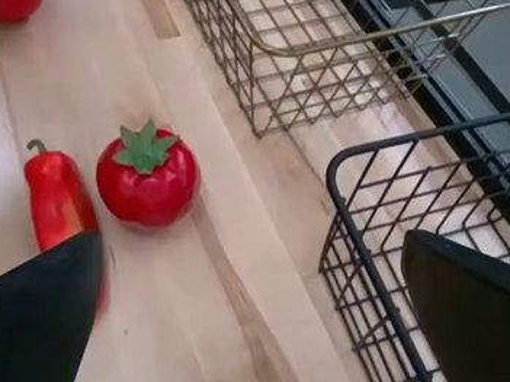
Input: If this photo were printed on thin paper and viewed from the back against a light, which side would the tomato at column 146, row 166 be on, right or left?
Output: right
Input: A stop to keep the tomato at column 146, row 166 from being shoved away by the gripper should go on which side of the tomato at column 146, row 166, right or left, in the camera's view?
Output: left
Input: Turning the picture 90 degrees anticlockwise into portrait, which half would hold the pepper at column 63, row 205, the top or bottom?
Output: bottom
